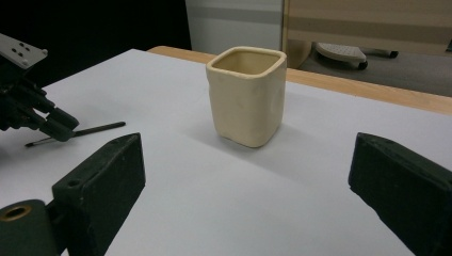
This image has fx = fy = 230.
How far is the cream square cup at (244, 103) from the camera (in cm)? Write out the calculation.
True size ≈ 12.8 cm
Endpoints: (242, 143), (247, 47)
Size in pixels = √((247 − 242)² + (143 − 47)²) = 96 px
Depth = focal length × true size / size in pixels = 230 × 12.8 / 96 = 30.7 cm
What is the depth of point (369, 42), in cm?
123.3
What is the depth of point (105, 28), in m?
1.187
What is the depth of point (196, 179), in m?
0.278
